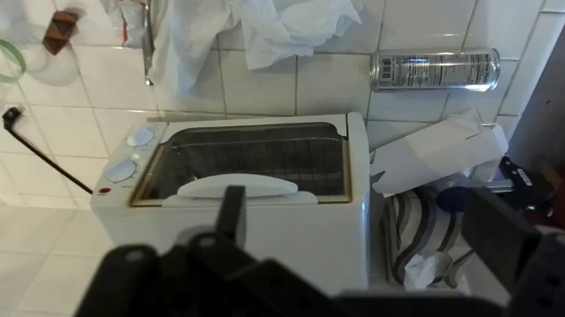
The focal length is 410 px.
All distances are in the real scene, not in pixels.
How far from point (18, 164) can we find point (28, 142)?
0.075 m

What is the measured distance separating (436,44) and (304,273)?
37.3 centimetres

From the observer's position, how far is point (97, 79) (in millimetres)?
643

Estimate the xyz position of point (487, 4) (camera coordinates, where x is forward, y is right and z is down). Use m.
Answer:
(0.527, 0.264, -0.199)

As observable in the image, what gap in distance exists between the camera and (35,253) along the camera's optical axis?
2.519 ft

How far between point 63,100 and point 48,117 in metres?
0.054

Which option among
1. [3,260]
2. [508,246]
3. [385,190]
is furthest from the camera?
[3,260]

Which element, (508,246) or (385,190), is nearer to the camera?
(508,246)

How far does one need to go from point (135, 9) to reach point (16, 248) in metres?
0.535

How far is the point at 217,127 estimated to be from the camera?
2.094 feet

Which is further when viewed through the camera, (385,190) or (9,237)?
(9,237)

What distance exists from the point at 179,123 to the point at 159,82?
0.071 meters

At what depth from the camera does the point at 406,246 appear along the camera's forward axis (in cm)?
67.4

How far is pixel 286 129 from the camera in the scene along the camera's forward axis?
0.620 metres

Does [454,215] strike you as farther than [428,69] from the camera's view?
Yes

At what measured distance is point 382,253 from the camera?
2.389ft

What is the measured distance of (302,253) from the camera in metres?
0.558

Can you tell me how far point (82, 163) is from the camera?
76.6 cm

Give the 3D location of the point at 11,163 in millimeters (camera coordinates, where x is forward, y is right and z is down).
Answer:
(781, -520, 9)

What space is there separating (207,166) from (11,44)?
32.3cm

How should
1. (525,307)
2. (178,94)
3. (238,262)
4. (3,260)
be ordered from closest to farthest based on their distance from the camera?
(525,307) < (238,262) < (178,94) < (3,260)

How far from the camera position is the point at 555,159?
5.409 feet

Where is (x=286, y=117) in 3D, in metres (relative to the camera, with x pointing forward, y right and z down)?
(0.637, 0.005, -0.064)
